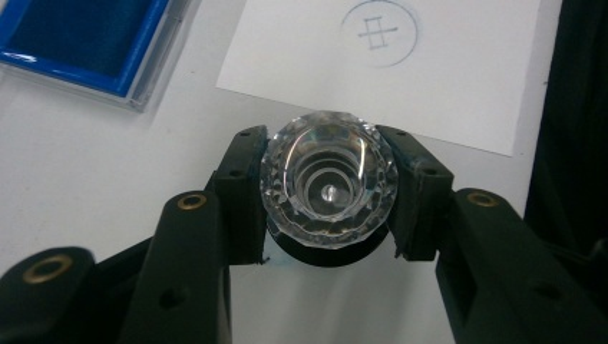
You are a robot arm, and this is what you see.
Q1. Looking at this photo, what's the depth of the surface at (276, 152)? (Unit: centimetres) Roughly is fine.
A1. Around 10 cm.

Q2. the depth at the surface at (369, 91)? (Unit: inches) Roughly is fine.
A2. Around 6 in.

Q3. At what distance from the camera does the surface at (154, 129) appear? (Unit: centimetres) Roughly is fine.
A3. Around 16 cm.

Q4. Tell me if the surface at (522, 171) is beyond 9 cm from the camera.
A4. Yes.

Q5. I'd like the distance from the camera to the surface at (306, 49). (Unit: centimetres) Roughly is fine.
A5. Around 16 cm.

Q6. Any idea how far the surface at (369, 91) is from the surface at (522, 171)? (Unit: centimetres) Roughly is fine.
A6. Around 8 cm.

